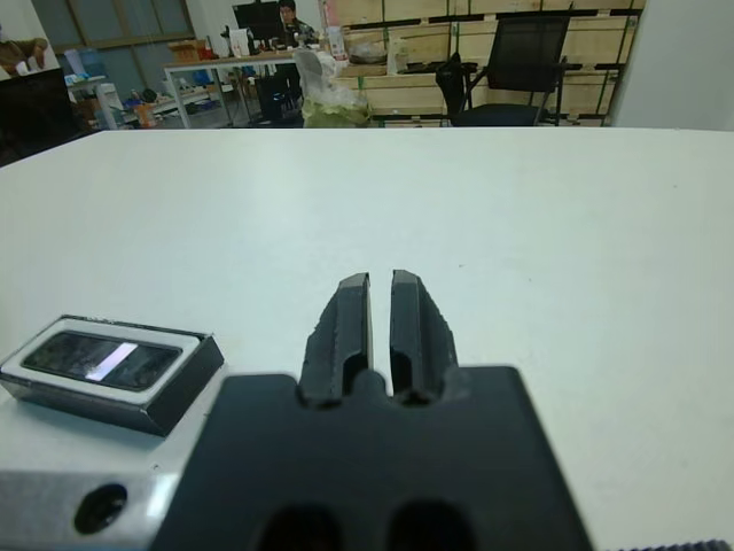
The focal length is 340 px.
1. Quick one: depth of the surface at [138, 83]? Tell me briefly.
Along the camera's viewing axis, the surface at [138, 83] is 359.2cm out.
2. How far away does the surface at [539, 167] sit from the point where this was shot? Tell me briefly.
Along the camera's viewing axis, the surface at [539, 167] is 39.5cm out.
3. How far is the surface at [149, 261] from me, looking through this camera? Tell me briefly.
Relative to the camera, the surface at [149, 261] sits at a depth of 29.1cm.
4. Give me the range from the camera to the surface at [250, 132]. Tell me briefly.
The distance between the lens and the surface at [250, 132] is 65.0cm.
